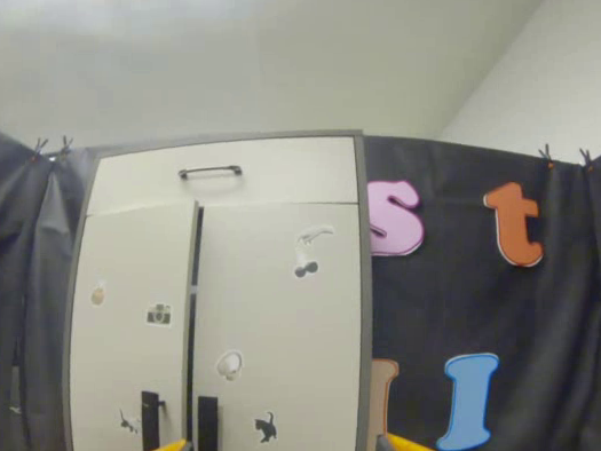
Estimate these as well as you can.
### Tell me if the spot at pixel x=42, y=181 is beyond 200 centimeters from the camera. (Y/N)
N

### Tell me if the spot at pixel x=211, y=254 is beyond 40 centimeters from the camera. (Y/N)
Y

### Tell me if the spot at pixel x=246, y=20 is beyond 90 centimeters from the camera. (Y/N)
Y

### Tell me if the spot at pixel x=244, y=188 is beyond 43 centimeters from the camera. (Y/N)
Y

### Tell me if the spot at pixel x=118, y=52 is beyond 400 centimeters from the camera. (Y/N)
N

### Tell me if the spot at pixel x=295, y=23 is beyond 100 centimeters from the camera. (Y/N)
Y

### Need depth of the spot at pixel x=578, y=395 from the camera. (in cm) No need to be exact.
73 centimeters

